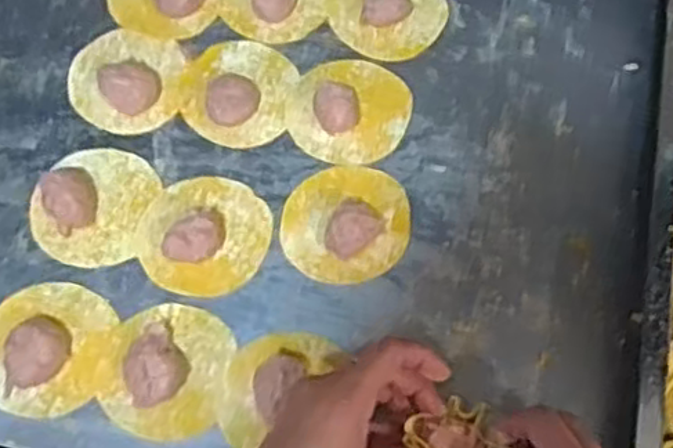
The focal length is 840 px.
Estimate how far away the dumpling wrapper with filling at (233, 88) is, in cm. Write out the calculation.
Edges: (183, 78), (300, 78)
Real size ≈ 7.9 cm
Size in the image = 300 − 183 = 117 px
Depth = focal length × real size / size in the image = 840 × 7.9 / 117 = 56.7 cm
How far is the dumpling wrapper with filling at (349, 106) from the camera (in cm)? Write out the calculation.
Edges: (286, 113), (412, 113)
Real size ≈ 8.4 cm
Size in the image = 412 − 286 = 126 px
Depth = focal length × real size / size in the image = 840 × 8.4 / 126 = 56.0 cm
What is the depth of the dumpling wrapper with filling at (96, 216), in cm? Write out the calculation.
Edges: (31, 193), (161, 193)
Real size ≈ 8.2 cm
Size in the image = 161 − 31 = 130 px
Depth = focal length × real size / size in the image = 840 × 8.2 / 130 = 53.0 cm
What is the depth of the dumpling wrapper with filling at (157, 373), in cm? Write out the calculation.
Edges: (99, 372), (227, 372)
Real size ≈ 7.5 cm
Size in the image = 227 − 99 = 128 px
Depth = focal length × real size / size in the image = 840 × 7.5 / 128 = 49.2 cm
